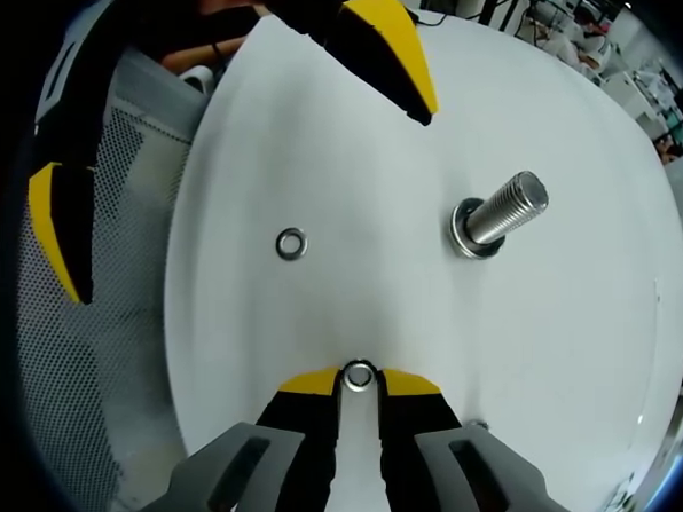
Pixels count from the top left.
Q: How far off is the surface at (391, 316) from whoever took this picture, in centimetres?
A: Approximately 12.8 cm.
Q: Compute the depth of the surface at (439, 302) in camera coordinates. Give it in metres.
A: The depth is 0.128 m.
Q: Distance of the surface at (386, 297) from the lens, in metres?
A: About 0.131 m from the camera.
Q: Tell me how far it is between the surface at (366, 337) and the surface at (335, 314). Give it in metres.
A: Around 0.021 m.
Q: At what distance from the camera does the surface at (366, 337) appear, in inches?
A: That's 5.0 in.
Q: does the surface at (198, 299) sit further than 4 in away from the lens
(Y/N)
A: Y.
